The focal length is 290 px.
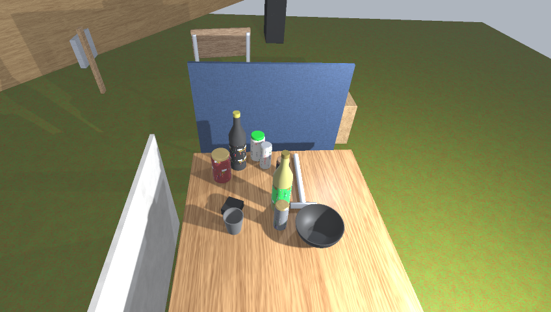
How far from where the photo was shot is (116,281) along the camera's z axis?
2.977ft

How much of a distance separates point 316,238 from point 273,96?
0.789m

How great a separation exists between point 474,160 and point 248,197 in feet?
7.137

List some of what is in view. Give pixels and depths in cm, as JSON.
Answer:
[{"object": "bowl", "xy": [319, 225], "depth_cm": 114.6}, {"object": "hammer", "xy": [299, 186], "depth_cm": 126.7}, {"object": "can", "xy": [265, 155], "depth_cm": 130.4}, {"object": "jar", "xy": [221, 165], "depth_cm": 120.5}]

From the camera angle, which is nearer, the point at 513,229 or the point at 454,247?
the point at 454,247

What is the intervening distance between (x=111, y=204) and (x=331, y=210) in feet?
4.964

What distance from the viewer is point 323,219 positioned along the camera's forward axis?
1152 mm

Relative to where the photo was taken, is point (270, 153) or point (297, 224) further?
point (270, 153)

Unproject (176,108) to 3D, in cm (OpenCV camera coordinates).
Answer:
(-94.8, -45.0, 275.0)

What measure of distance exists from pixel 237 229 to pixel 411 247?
125.3 cm

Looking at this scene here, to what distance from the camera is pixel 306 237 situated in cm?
110.1

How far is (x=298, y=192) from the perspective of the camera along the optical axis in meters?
1.258

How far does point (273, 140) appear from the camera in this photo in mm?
1748

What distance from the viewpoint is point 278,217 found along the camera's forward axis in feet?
3.494

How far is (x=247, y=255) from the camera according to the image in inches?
40.91

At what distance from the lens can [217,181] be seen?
4.175 ft

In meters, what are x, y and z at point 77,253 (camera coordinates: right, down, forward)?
(-1.124, 0.552, 1.634)
